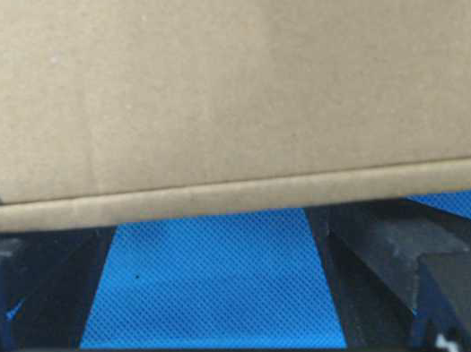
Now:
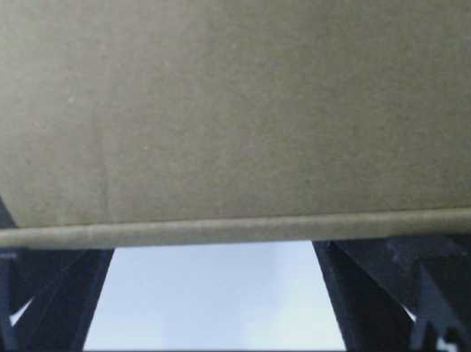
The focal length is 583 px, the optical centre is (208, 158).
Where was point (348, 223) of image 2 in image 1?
moved
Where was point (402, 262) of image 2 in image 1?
on the gripper
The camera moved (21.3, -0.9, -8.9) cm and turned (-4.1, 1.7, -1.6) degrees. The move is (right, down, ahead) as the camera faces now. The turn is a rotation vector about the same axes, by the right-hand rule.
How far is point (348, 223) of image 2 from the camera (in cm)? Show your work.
In image 1: it moved, so can't triangulate
Depth by eye ≈ 9.7 cm
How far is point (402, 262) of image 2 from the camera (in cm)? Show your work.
In image 1: it moves with the camera, so can't triangulate
Depth by eye ≈ 9.3 cm
